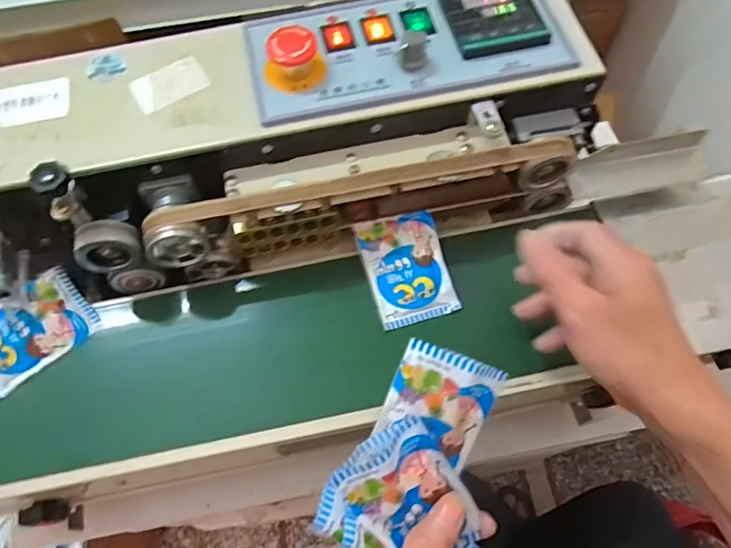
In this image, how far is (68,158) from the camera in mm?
375

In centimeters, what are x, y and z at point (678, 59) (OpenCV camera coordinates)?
(63.5, -43.6, 112.8)

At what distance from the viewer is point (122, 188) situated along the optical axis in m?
0.393

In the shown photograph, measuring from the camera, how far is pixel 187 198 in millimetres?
400

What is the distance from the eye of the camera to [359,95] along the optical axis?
402 millimetres

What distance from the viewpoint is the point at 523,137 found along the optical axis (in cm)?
42.8

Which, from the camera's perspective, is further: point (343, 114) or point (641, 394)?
point (343, 114)

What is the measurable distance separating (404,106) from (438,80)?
34mm

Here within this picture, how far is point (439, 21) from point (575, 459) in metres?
1.040

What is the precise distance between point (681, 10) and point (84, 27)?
1132 millimetres

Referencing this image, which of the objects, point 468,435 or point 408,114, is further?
point 408,114

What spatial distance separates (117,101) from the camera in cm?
40.4

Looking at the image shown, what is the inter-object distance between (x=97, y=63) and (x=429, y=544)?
0.445 m

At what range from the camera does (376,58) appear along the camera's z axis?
0.418 metres

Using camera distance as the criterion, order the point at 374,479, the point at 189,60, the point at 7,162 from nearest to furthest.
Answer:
the point at 374,479 → the point at 7,162 → the point at 189,60

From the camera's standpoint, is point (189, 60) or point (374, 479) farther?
point (189, 60)

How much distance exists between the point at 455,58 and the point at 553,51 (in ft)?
0.246

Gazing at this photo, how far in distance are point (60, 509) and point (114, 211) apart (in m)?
0.266

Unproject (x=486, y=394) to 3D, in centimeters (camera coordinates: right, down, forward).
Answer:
(7.1, 7.3, 30.4)

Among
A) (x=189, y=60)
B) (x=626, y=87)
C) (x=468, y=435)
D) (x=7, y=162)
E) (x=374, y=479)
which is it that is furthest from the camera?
(x=626, y=87)

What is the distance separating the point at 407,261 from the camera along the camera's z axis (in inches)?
17.01

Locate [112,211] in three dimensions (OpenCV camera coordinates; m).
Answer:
(-0.205, -0.049, 0.394)

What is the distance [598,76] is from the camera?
1.380 feet
